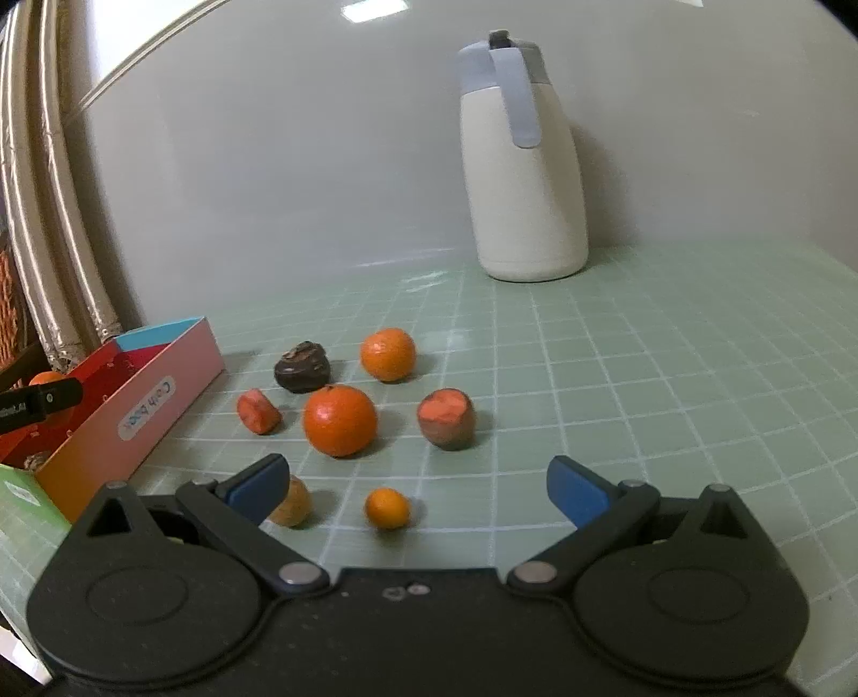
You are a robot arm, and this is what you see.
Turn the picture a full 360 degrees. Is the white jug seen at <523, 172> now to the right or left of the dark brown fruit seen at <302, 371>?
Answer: right
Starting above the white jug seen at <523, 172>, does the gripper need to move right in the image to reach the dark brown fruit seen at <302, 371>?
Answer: no
